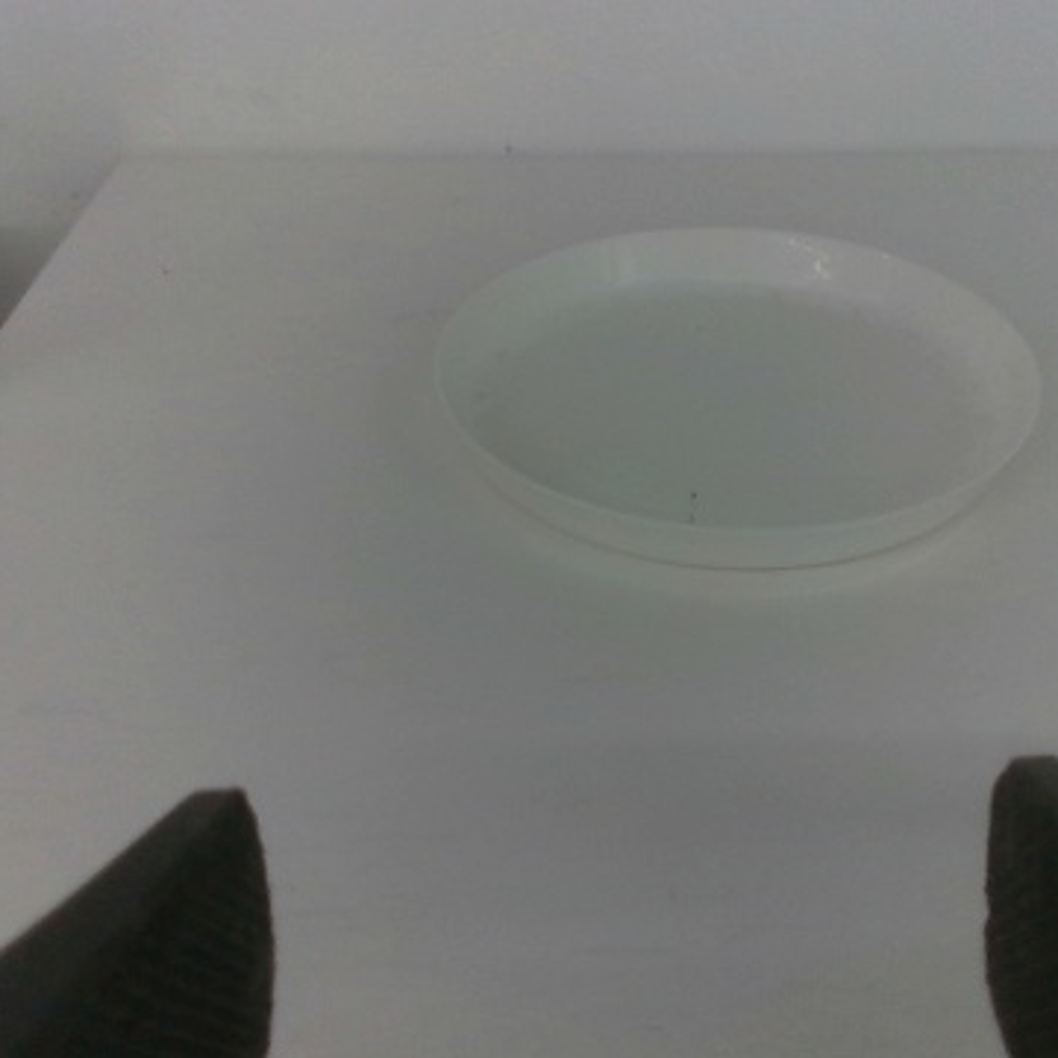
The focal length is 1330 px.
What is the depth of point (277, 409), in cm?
42.3
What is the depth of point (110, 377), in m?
0.44
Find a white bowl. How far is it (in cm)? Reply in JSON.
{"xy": [745, 398], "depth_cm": 42.1}
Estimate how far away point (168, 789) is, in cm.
29.2
